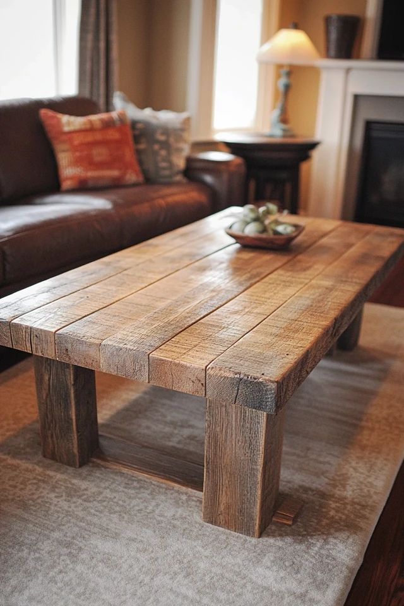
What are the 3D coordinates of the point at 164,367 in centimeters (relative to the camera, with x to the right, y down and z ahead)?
(-8, 14, 142)

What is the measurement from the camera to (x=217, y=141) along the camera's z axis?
491cm

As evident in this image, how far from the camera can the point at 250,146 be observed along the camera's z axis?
13.9 ft

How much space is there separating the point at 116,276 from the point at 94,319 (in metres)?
0.37

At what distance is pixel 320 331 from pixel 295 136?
11.4ft

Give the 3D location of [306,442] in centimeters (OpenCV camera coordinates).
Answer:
(33, 44, 205)

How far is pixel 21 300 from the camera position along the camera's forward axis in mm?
1738

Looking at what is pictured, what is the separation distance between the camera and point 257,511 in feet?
5.11

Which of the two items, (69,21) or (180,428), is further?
(69,21)

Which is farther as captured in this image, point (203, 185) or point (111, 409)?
point (203, 185)

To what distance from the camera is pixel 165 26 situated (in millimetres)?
4613

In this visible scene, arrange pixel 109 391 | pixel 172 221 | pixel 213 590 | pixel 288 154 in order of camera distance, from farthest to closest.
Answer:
pixel 288 154 → pixel 172 221 → pixel 109 391 → pixel 213 590

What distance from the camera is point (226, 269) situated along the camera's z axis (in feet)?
6.86

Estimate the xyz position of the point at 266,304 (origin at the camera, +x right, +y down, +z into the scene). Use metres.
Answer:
(0.18, 0.00, 1.78)

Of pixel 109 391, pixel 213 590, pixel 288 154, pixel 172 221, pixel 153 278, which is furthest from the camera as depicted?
pixel 288 154

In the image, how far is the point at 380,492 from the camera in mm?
1795

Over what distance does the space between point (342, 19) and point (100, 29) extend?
1836 mm

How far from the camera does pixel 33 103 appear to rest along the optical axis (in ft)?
10.9

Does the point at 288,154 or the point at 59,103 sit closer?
the point at 59,103

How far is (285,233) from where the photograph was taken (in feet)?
7.66

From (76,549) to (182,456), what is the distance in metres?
0.45

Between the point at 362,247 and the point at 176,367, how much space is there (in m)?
1.29

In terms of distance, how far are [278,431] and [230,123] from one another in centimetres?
409
